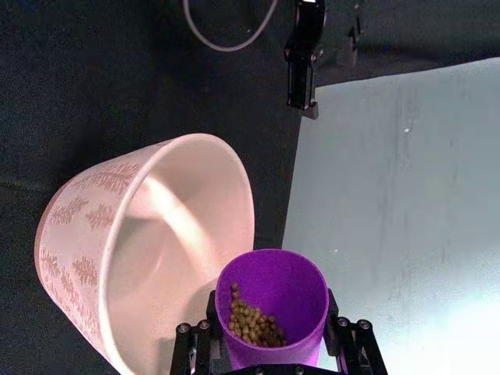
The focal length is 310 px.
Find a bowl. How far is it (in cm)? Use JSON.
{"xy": [234, 167], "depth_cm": 20.4}
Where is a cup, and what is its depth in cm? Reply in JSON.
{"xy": [271, 290], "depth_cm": 17.0}
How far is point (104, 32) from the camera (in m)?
0.188
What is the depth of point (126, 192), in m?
0.121
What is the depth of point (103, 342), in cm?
11.9
